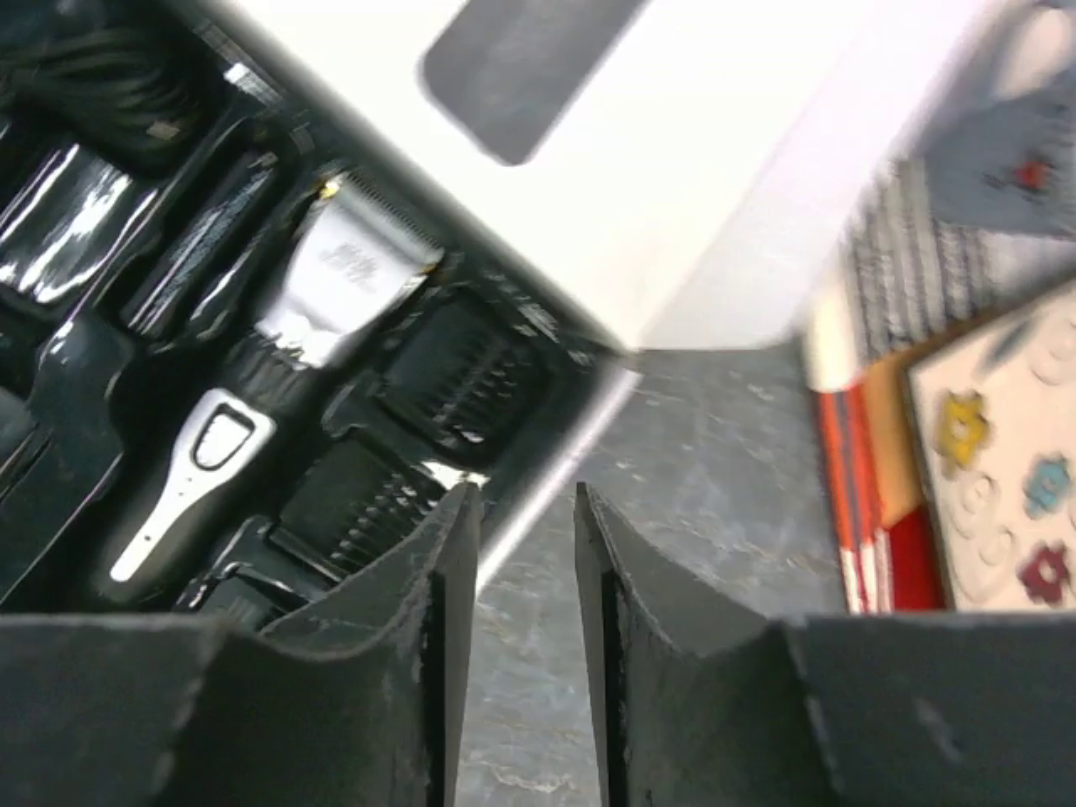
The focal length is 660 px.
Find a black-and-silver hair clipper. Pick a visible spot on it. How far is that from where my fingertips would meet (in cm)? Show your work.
Where the fingertips would meet: pixel (526, 497), depth ≈ 14.9 cm
Black-and-silver hair clipper: pixel (360, 261), depth ≈ 22.2 cm
Forward = object depth − fingertip depth = 22.2 − 14.9 = 7.3 cm
Right of the fingertips ≈ -5.7 cm
Down from the fingertips ≈ -6.9 cm
Straight-line distance = √(forward² + right² + down²) = √(7.3² + (-5.7)² + (-6.9)²) = 11.5 cm
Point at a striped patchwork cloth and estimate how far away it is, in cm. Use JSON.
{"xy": [913, 278], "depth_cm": 33.2}
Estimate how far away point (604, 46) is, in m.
0.219
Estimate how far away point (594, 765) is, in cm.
34.7
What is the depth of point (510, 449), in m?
0.238
